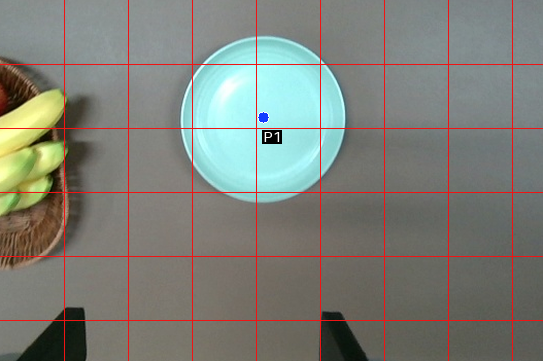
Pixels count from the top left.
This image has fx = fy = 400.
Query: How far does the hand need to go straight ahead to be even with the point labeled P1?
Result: 0.352 m
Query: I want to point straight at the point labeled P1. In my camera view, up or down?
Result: up
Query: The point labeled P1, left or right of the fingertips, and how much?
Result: right: 0.053 m
